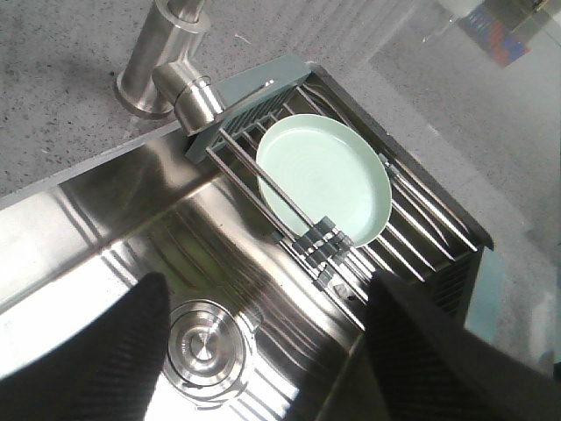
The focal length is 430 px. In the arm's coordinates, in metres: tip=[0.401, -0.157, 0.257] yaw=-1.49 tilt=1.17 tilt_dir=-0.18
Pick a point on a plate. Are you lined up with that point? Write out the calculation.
Plate: pixel (324, 183)
Going straight down, the gripper lands: below the image
Offset right in the image ≈ 0.216 m
Offset up in the image ≈ 0.311 m
Image right, in the arm's axes = (cos(yaw), sin(yaw)) = (cos(-1.49), sin(-1.49)) = (0.081, -0.997)
Image up, in the arm's axes = (-sin(yaw), cos(yaw)) = (0.997, 0.081)
Move = offset right × image right + offset up × image up = 0.216 × (0.081, -0.997) + 0.311 × (0.997, 0.081) = (0.328, -0.190) m
New position = tip + move = (0.401, -0.157) + (0.328, -0.190) = (0.729, -0.347) m
Distance to move = √(0.328² + (-0.190)²) = 0.379 m
Lined up (within 0.02 m)? 0.379 ≥ 0.02, so no
